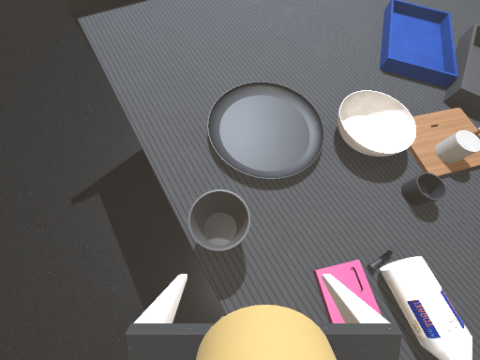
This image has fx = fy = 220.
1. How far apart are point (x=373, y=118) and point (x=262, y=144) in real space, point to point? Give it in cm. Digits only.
26
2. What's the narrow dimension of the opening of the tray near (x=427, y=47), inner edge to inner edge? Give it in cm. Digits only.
15
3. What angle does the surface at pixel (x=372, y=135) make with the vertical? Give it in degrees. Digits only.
90
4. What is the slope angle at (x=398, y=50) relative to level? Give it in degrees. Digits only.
0
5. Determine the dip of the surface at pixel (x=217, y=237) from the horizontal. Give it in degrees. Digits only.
0
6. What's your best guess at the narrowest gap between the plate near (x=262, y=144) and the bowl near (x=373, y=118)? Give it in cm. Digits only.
3
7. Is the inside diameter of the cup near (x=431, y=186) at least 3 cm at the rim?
Yep
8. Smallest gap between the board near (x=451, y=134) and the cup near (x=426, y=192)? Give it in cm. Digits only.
2
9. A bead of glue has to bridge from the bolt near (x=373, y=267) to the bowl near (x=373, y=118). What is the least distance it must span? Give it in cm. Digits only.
17
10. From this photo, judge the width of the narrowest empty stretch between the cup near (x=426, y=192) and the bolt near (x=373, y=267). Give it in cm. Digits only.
11
